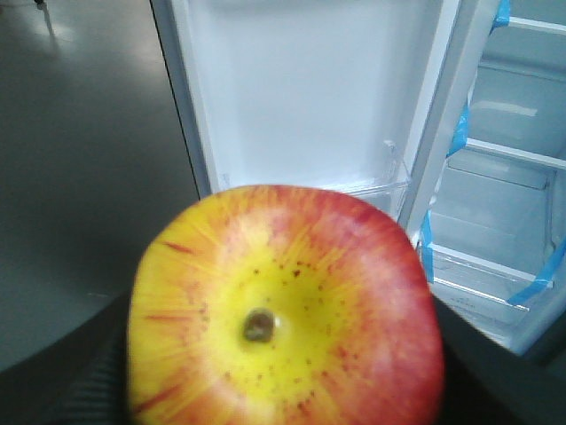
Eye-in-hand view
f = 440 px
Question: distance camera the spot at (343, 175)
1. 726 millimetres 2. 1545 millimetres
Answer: 1

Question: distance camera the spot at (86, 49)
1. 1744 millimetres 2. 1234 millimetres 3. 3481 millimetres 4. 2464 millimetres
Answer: 4

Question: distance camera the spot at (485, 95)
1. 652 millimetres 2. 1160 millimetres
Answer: 2

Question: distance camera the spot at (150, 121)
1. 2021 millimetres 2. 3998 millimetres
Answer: 1

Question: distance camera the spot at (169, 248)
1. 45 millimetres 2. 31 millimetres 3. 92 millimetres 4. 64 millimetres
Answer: 3

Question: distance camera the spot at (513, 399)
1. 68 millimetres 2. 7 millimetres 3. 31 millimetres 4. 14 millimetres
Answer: 1

